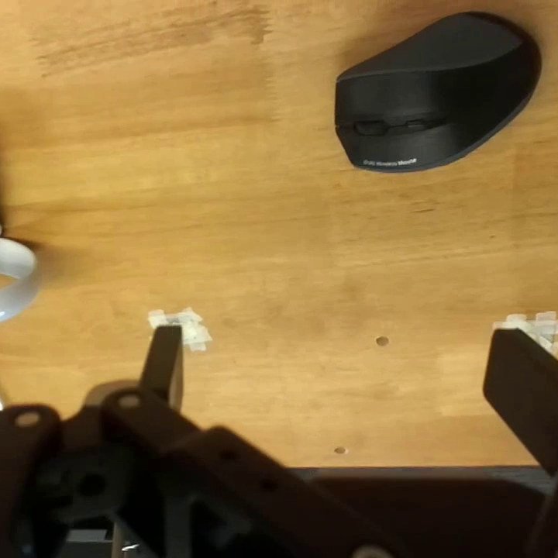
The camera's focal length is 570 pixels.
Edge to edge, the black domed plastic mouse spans 7cm.
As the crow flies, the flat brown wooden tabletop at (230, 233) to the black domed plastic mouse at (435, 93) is 16cm.
